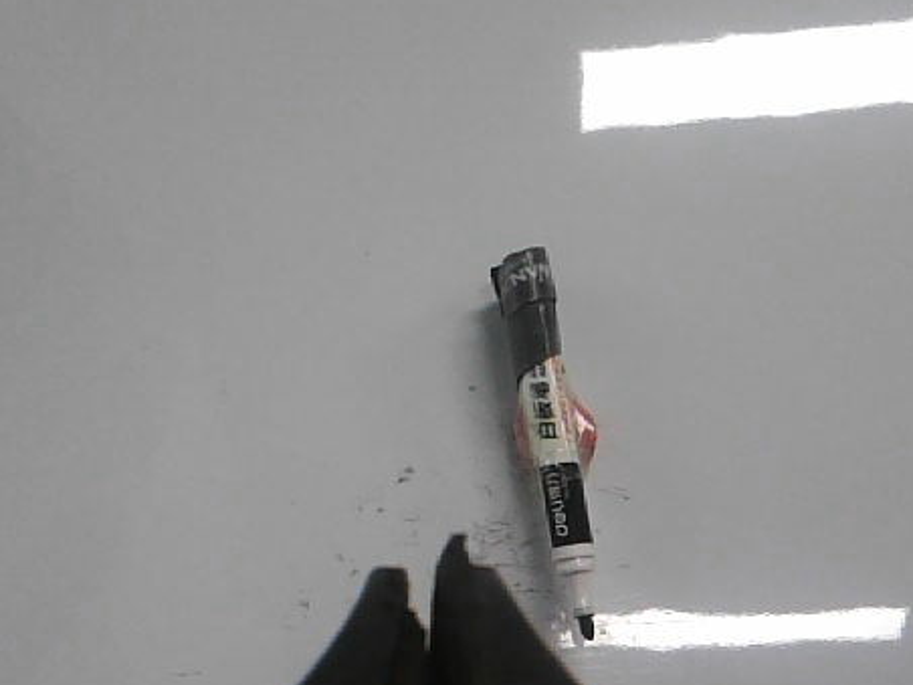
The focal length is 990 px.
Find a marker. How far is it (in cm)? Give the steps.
Location: (554, 425)
Edge pixels: (509, 256), (593, 570)
Apparent size = √((593 - 509)² + (570 - 256)²) = 325 px
Physical size ≈ 11.4 cm
Depth = focal length · physical size / apparent size = 990 · 11.4 / 325 = 34.7 cm
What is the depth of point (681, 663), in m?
0.340
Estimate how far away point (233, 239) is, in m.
0.393
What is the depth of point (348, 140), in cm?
40.3
